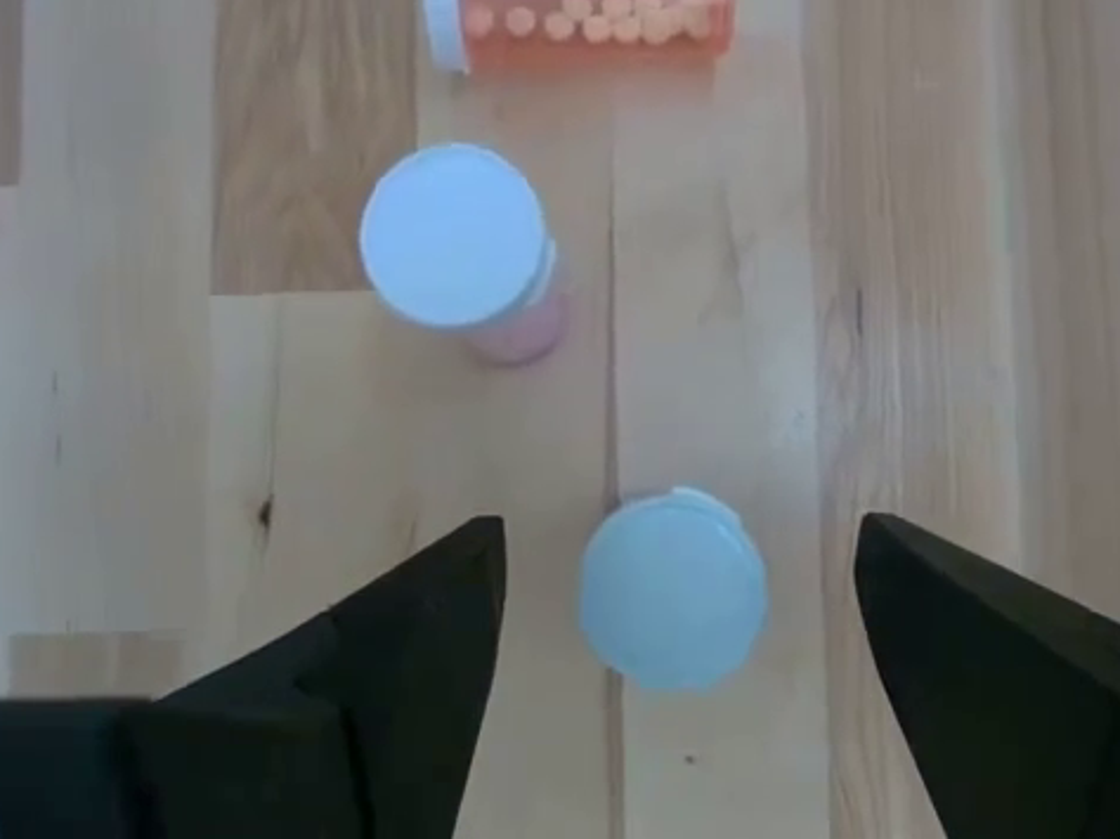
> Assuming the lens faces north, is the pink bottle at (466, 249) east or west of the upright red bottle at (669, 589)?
west
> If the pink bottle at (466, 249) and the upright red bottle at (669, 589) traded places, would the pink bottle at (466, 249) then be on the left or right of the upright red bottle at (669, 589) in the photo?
right
